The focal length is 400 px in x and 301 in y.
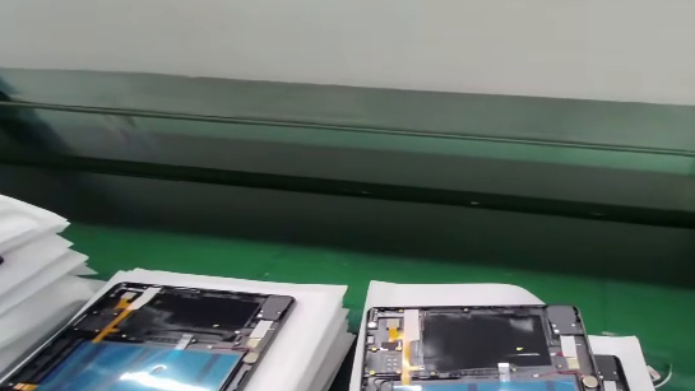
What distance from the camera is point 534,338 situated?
230 mm

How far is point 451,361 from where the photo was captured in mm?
228

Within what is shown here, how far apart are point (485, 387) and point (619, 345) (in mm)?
174

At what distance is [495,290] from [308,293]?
0.162 m

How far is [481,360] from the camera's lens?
0.735 feet

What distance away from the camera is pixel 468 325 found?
0.249 metres

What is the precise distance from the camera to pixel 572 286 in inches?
16.92

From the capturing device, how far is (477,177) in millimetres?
783

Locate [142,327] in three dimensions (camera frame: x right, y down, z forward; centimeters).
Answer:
(-16.1, 14.3, 35.0)

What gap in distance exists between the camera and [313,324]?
1.038 feet

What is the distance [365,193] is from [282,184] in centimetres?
16.6

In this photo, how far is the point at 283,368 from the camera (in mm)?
281

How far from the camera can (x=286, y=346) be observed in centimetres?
30.0

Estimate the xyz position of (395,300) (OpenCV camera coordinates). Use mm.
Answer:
(31, 99, 279)

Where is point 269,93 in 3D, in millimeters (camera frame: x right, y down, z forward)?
(-222, -413, 1610)
